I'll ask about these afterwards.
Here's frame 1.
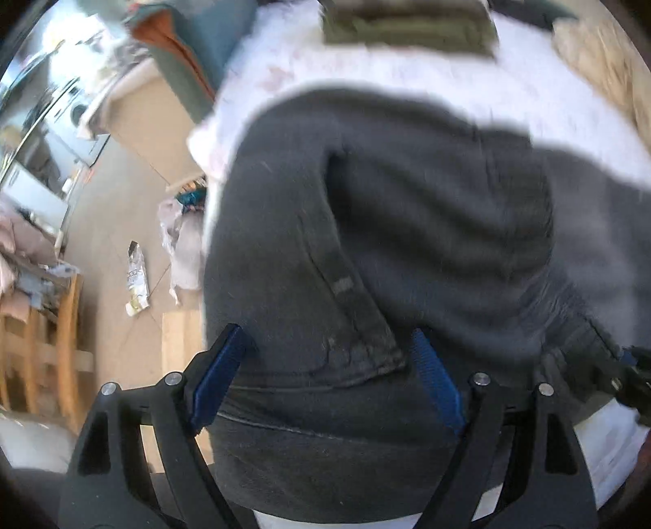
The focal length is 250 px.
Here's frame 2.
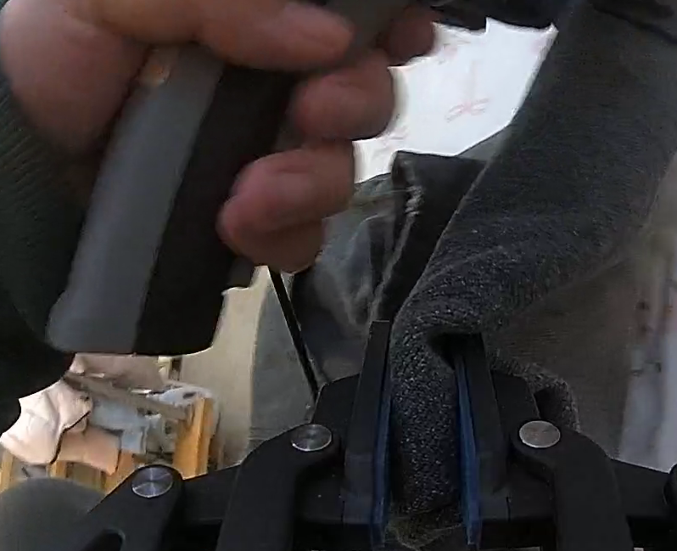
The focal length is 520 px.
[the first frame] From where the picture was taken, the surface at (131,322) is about 753 mm away.
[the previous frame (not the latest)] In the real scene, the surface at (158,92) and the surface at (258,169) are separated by 565 mm, point to point.
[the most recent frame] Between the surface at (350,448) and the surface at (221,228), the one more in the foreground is the surface at (350,448).
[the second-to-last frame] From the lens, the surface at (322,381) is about 104 mm away.
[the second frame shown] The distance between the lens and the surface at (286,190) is 108 mm.
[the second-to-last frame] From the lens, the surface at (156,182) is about 1000 mm away.
